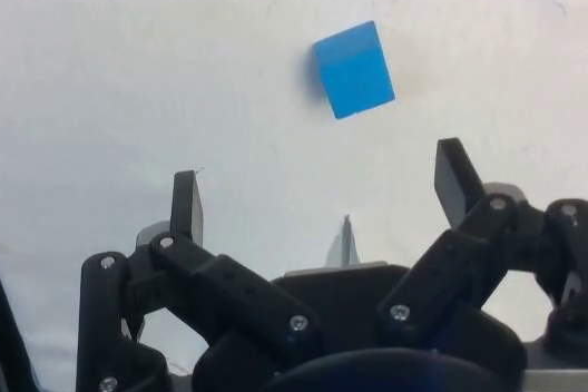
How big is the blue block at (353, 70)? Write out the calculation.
Real size ≈ 6.7 cm
Endpoints: (341, 32), (366, 108)
Apparent size = sqrt((366 - 341)^2 + (108 - 32)^2) = 80 px
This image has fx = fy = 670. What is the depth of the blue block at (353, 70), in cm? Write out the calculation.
Depth = focal length * real size / apparent size = 670 * 6.7 / 80 = 56.1 cm
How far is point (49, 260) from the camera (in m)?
0.74
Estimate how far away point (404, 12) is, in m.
0.55
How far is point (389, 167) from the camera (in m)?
0.65
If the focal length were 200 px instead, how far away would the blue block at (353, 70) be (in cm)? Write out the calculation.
Depth = focal length * real size / apparent size = 200 * 6.7 / 80 = 16.8 cm
